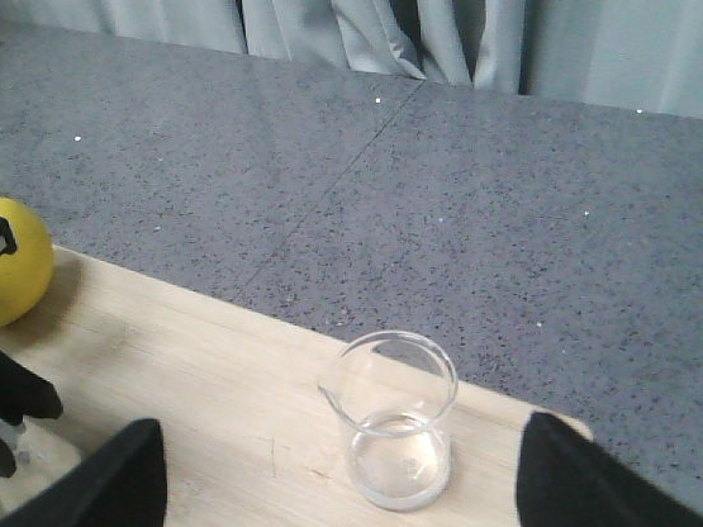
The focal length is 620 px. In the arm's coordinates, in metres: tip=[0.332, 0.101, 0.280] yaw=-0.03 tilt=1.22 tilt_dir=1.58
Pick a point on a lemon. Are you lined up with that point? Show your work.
Lemon: pixel (6, 288)
Going straight down, the gripper lands: below the picture
Offset right in the picture: about -0.190 m
Offset up in the picture: about 0.187 m
Picture right, in the arm's axes = (cos(yaw), sin(yaw)) = (cos(-0.03), sin(-0.03)) = (1.000, -0.030)
Picture up, in the arm's axes = (-sin(yaw), cos(yaw)) = (0.030, 1.000)
Move = offset right * picture right + offset up * picture up = -0.190 * (1.000, -0.030) + 0.187 * (0.030, 1.000) = (-0.184, 0.193) m
Target = tip + move = (0.332, 0.101) + (-0.184, 0.193) = (0.148, 0.294) m
Length of the move = sqrt((-0.184)^2 + 0.193^2) = 0.267 m
Lined up (within 0.02 m)? 0.267 >= 0.02, so no
